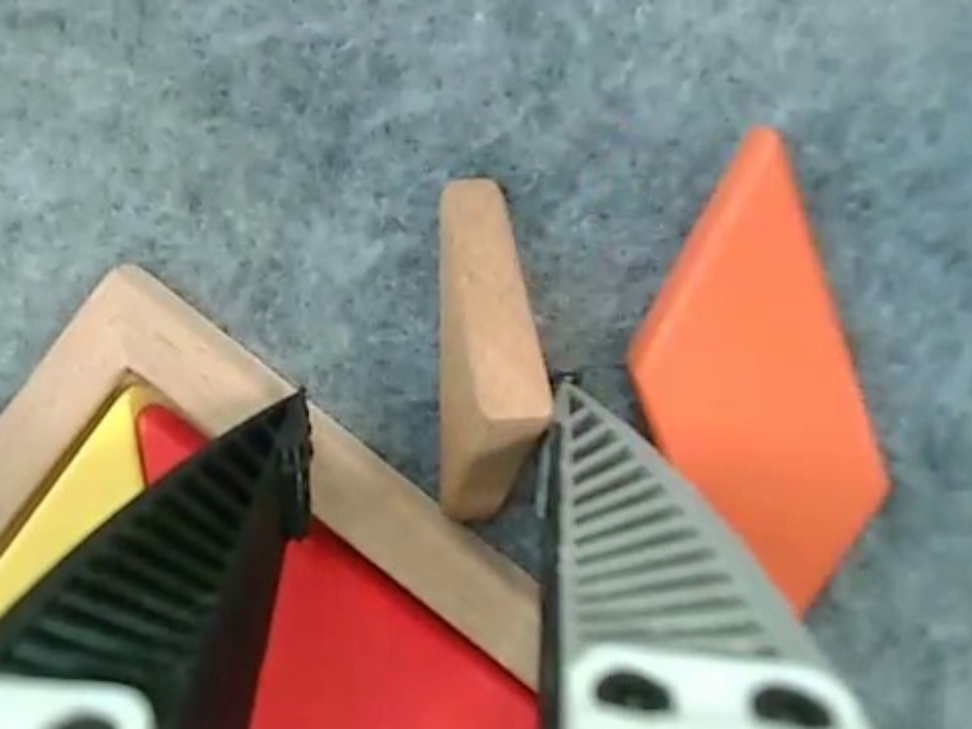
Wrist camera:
the square wooden tray at (x=120, y=309) camera distance	12.1cm
estimated depth of the orange parallelogram at (x=757, y=351)	11.0cm
gripper opening for the orange parallelogram at (x=757, y=351)	2.5cm
line length the orange parallelogram at (x=757, y=351) to the square wooden tray at (x=120, y=309)	8.1cm
